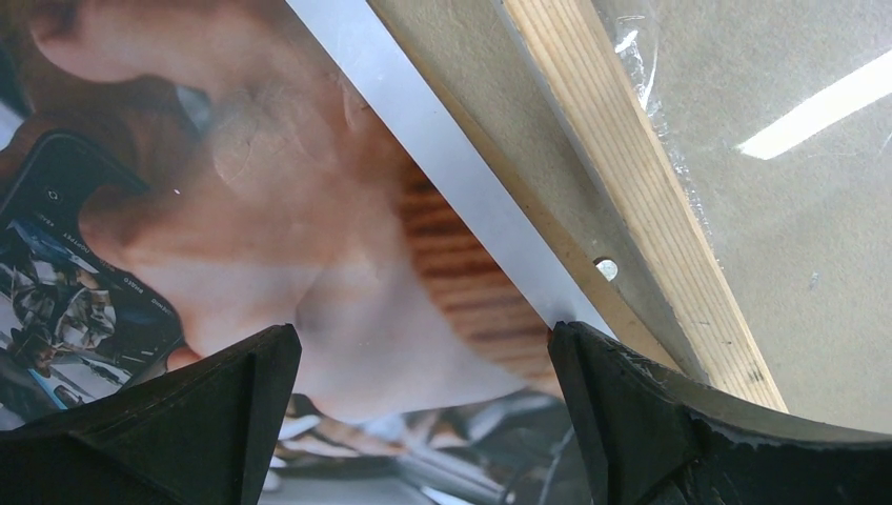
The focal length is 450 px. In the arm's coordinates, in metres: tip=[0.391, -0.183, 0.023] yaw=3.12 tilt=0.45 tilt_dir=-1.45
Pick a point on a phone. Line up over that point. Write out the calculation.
Phone: pixel (90, 330)
Spot straight below the gripper: (430, 326)
Offset right in the picture ≈ -0.120 m
Offset up in the picture ≈ -0.006 m
Picture right, in the arm's axes = (cos(yaw), sin(yaw)) = (cos(3.12), sin(3.12)) = (-1.000, 0.022)
Picture up, in the arm's axes = (-sin(yaw), cos(yaw)) = (-0.022, -1.000)
Move = offset right × picture right + offset up × picture up = -0.120 × (-1.000, 0.022) + (-0.006) × (-0.022, -1.000) = (0.120, 0.003) m
Goal = tip + move = (0.391, -0.183) + (0.120, 0.003) = (0.511, -0.180) m
Length of the move = √(0.120² + 0.003²) = 0.120 m
Lined up before moving (within 0.02 m)? 0.120 ≥ 0.02, so no
